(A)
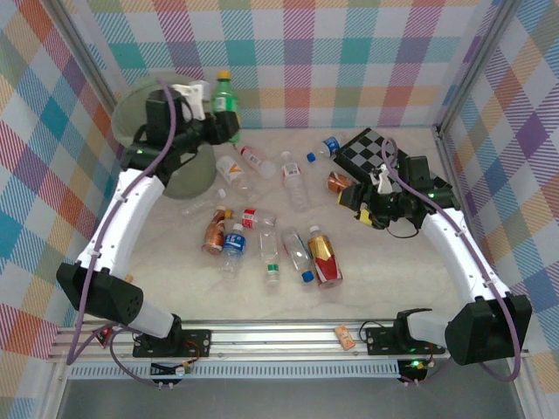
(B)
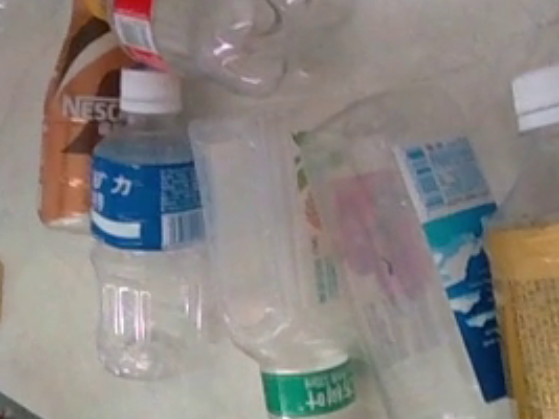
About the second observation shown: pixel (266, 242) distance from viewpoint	33.7 cm.
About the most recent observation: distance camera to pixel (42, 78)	58.2 cm.
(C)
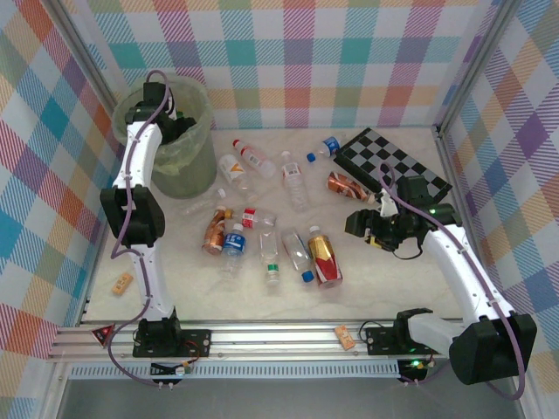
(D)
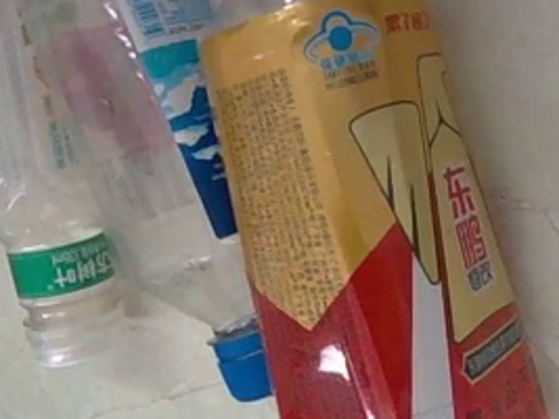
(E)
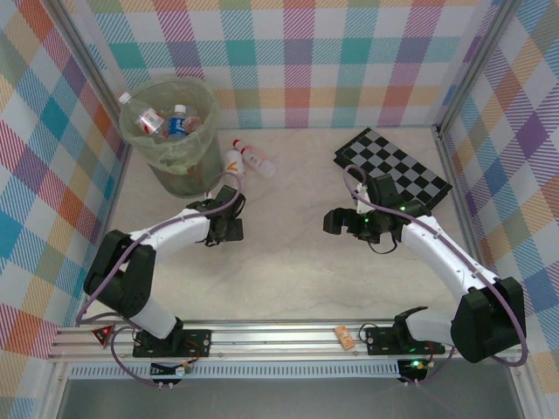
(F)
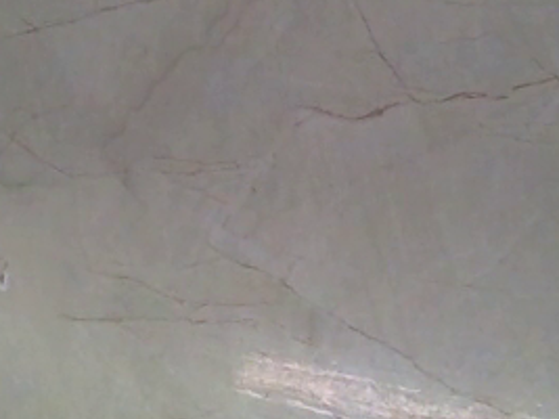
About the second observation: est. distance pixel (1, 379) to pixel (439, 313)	56.1 cm.
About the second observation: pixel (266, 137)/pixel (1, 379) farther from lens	Pixel (1, 379).
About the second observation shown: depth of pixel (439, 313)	27.8 cm.
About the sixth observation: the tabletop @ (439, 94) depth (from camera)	20.7 cm.
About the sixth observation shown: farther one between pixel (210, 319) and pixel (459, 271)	Pixel (210, 319).
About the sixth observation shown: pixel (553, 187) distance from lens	19.6 cm.
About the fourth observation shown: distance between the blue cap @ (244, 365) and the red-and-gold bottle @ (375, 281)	8.2 cm.
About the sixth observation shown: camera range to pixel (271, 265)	24.0 cm.
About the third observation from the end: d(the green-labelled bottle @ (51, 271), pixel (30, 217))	2.3 cm.
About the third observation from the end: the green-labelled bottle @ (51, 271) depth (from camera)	31.7 cm.
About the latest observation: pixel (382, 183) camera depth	21.8 cm.
